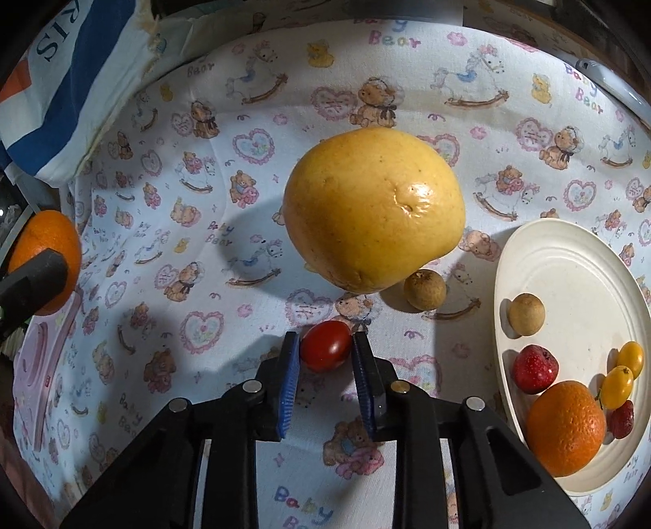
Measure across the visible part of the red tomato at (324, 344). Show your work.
Actual size ≈ 2.3 cm
Opposite edges: (315, 325), (336, 367)
Size in the image = √((336 − 315)² + (367 − 325)²) = 47 px
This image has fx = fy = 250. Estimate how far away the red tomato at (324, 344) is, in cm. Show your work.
Distance from the camera = focal length × actual size / size in the image = 250 × 2.3 / 47 = 12.2 cm
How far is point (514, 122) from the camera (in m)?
0.098
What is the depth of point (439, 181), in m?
0.089
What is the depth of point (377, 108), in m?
0.126
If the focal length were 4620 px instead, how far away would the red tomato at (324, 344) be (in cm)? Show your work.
Distance from the camera = focal length × actual size / size in the image = 4620 × 2.3 / 47 = 226.1 cm
